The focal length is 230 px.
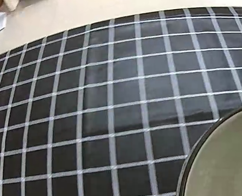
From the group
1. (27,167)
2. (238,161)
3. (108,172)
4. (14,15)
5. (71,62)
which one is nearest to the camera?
(238,161)

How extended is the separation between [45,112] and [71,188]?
0.466 feet

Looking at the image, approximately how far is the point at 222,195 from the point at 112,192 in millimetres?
188

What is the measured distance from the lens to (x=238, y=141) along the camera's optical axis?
0.123 meters

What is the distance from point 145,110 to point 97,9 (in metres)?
1.072

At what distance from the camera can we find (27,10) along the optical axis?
146.0cm

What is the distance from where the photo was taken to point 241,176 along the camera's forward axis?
0.415 feet

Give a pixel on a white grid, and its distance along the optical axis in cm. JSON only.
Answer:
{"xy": [143, 106], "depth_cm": 34.3}

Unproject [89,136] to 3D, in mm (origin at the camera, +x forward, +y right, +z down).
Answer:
(336, -47, 55)

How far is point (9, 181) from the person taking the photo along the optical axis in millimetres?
327

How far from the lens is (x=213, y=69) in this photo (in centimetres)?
35.7

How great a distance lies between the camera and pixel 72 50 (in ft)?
1.458

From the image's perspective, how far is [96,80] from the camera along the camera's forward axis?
0.390 metres

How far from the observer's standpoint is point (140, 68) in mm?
384

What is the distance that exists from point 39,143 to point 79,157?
0.079 metres

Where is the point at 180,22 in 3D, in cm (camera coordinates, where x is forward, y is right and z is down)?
(43.4, 11.1, -15.7)

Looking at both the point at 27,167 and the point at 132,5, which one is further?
the point at 132,5

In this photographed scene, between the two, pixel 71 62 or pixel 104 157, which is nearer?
pixel 104 157
